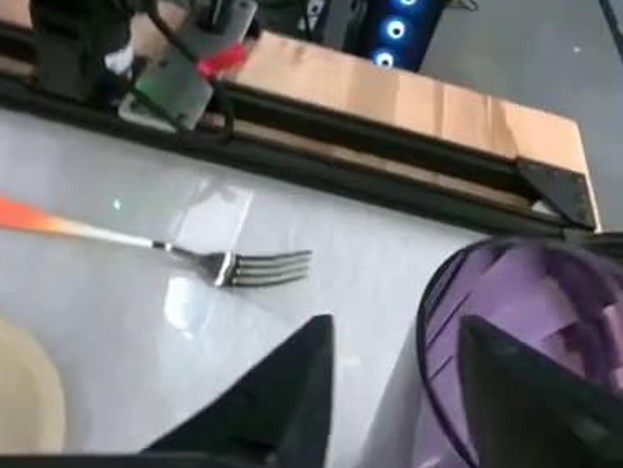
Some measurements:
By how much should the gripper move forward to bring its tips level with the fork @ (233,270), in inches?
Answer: 8.7 inches
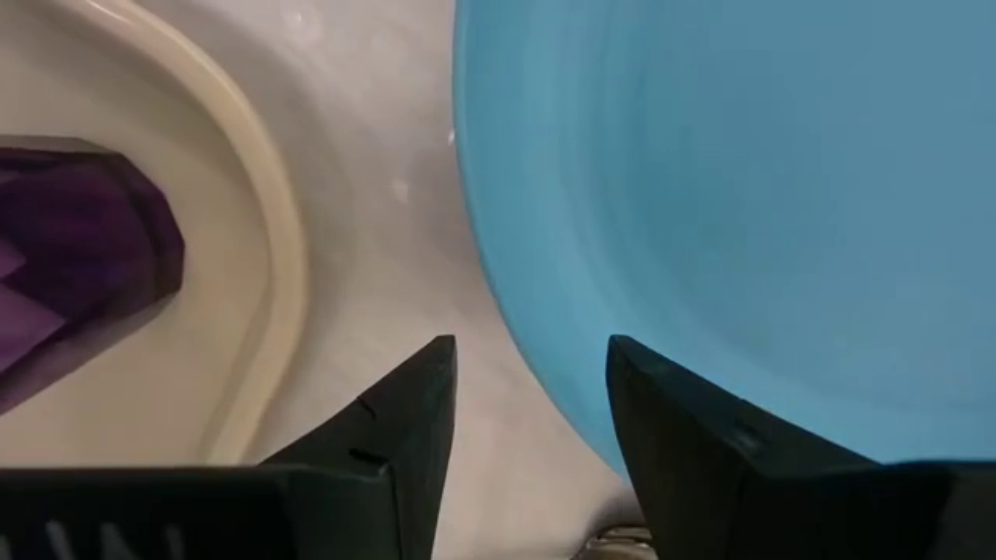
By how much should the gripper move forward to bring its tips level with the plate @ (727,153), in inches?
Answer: 1.8 inches
